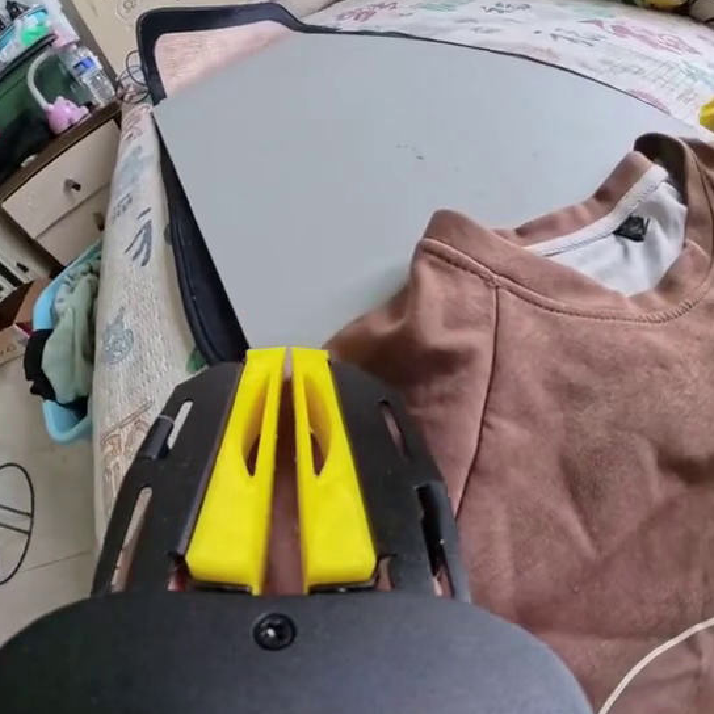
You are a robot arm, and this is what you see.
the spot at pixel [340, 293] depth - 21.6 centimeters
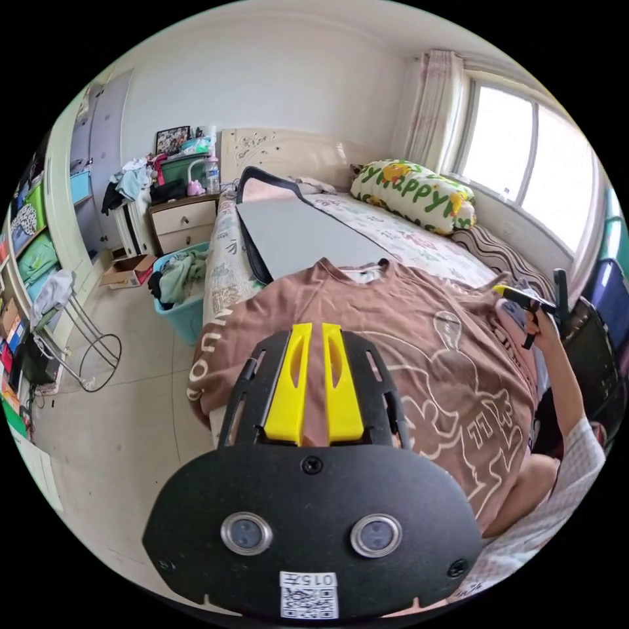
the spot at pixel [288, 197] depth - 120.7 centimeters
